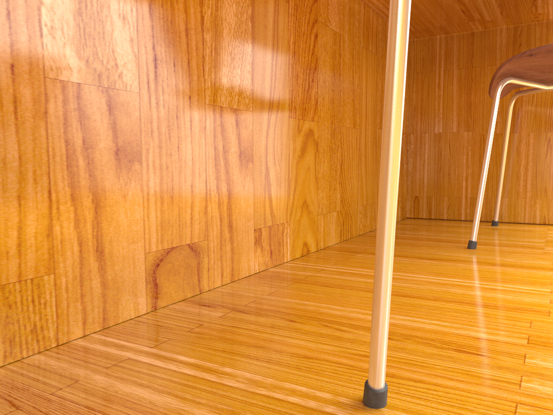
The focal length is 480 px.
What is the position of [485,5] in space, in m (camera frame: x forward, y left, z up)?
(1.17, -0.51, 0.49)

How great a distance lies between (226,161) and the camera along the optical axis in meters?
0.69

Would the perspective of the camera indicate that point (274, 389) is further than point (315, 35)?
No

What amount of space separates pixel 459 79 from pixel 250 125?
931 millimetres

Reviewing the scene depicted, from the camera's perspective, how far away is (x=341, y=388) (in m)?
0.38

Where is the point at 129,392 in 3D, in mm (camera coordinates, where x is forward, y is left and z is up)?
(372, 114, -143)

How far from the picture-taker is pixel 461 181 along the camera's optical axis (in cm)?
144

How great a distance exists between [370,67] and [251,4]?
0.54m

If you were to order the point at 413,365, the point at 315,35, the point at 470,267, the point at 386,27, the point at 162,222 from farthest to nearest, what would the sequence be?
the point at 386,27 > the point at 315,35 > the point at 470,267 > the point at 162,222 > the point at 413,365

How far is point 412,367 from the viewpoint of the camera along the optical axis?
0.41 metres

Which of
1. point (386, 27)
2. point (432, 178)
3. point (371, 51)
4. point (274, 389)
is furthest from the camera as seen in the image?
point (432, 178)

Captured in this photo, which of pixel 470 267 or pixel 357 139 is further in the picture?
pixel 357 139

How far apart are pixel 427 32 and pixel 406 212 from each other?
0.54m

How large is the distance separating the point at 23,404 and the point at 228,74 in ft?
1.61

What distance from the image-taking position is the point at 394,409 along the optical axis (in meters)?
0.34

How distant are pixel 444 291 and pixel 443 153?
90 cm

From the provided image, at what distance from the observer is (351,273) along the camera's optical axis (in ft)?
2.52

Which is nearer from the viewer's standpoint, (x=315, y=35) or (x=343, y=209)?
(x=315, y=35)

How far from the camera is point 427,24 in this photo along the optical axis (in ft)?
4.34

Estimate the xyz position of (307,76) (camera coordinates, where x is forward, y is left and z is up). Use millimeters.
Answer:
(903, -59, 247)

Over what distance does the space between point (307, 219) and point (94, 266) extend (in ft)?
1.62

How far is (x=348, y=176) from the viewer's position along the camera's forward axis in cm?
110

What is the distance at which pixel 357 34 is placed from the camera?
111cm
